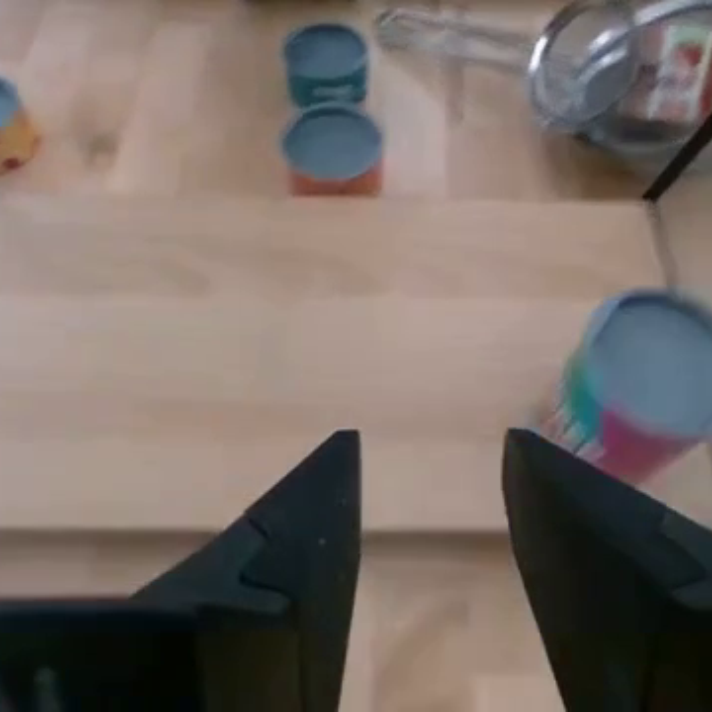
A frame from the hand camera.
[request] The blue-grey-topped can at [327, 50] is how far from the camera, in m? No need to be exact.
[reply] 0.47
[request] In the wrist cam, what up/down offset separates the end effector's pointing axis from the orange can at [331, 141], in m? No need to be exact. Use signs: + is down.
[reply] -0.04
[request] Which way should I jog the tool to line it up with the orange can at [331, 141], left or right?
[reply] left
[request] Which direction, left or right, aligns the end effector with the blue-grey-topped can at [327, 50]?
[reply] left
[request] How far in front of the tool tip does the orange can at [331, 141] sit along the tool axis, ignoring sideways offset, in m? No need to be exact.
[reply] 0.32
